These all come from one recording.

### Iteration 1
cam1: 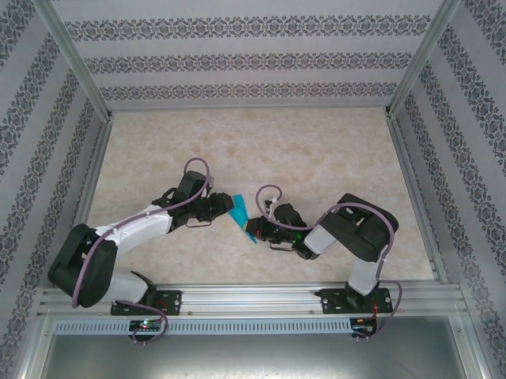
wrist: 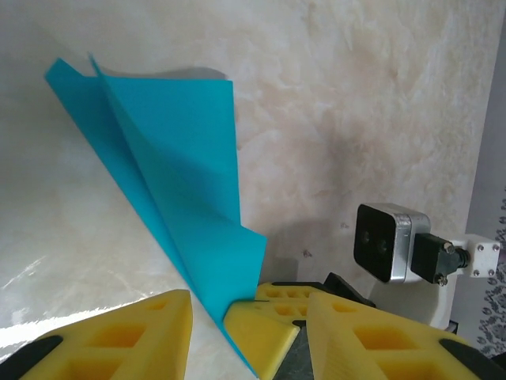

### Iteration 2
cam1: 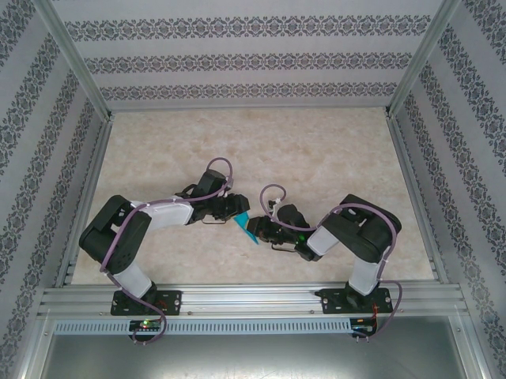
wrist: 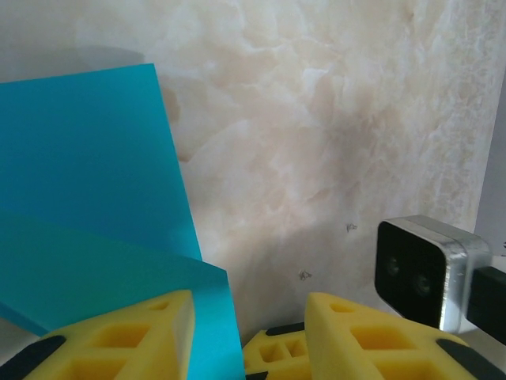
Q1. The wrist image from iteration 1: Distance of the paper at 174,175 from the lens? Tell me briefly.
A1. It's about 14.8 cm away.

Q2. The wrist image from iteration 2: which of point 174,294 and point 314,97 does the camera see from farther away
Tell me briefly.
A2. Point 314,97 is farther.

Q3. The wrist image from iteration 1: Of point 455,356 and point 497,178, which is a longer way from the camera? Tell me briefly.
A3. The farther one is point 497,178.

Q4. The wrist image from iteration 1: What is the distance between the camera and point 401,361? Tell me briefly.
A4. The camera is 5.7 cm from point 401,361.

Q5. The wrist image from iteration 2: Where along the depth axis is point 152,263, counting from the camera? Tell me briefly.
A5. The depth is 8.2 cm.

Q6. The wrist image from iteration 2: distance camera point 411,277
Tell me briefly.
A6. Point 411,277 sits about 13.6 cm away.

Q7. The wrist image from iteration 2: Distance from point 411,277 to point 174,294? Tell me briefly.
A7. Roughly 10.5 cm.

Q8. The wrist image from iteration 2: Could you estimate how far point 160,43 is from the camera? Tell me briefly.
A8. Its depth is about 9.9 cm.

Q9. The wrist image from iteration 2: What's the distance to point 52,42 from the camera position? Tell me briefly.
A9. Estimated at 7.9 cm.

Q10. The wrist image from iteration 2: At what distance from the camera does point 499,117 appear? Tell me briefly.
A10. Approximately 50.1 cm.

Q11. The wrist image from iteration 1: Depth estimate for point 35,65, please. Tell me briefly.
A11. 11.0 cm.

